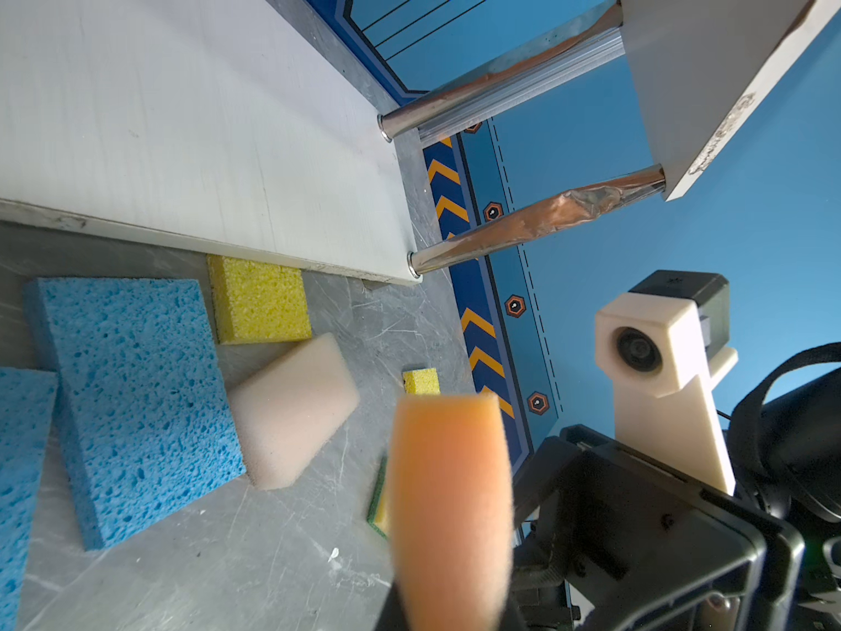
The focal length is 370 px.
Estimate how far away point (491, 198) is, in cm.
81.3
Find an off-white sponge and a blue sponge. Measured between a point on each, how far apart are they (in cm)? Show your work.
Off-white sponge: at (298, 398), depth ≈ 28.2 cm
Blue sponge: at (122, 334), depth ≈ 19.4 cm
Offset across the image ≈ 7.4 cm
Depth offset = 28.2 - 19.4 = 8.8 cm
Distance = √(offset across the image² + depth offset²) = √(7.4² + 8.8²) = 11.5 cm
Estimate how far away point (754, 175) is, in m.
0.649
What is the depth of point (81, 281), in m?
0.183
